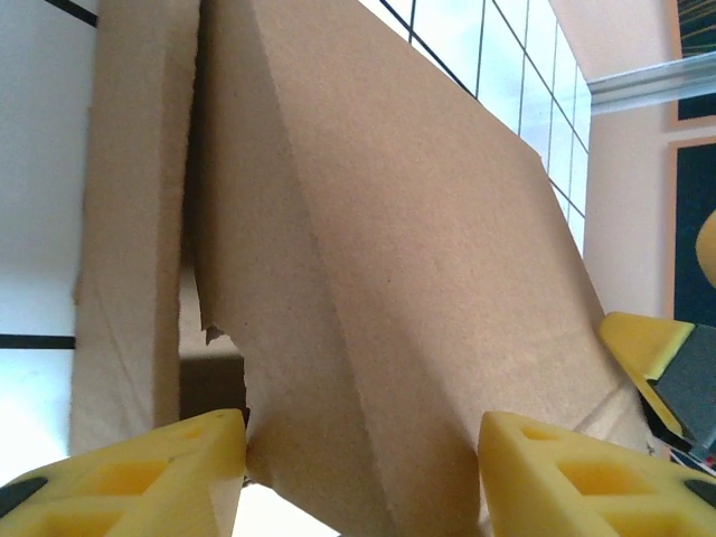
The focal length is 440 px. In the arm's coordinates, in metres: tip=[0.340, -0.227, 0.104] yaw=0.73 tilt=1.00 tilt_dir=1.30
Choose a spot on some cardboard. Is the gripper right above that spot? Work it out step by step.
Cardboard: pixel (392, 273)
Spot straight below the gripper: (362, 432)
Offset right in the picture ≈ 0.010 m
Offset up in the picture ≈ 0.034 m
Picture right, in the arm's axes = (cos(yaw), sin(yaw)) = (cos(0.73), sin(0.73)) = (0.745, 0.667)
Picture up, in the arm's axes = (-sin(yaw), cos(yaw)) = (-0.667, 0.745)
Move = offset right × picture right + offset up × picture up = 0.010 × (0.745, 0.667) + 0.034 × (-0.667, 0.745) = (-0.015, 0.032) m
Goal = tip + move = (0.340, -0.227) + (-0.015, 0.032) = (0.325, -0.195) m
Length of the move = √((-0.015)² + 0.032²) = 0.035 m
Lined up (within 0.02 m)? 0.035 ≥ 0.02, so no
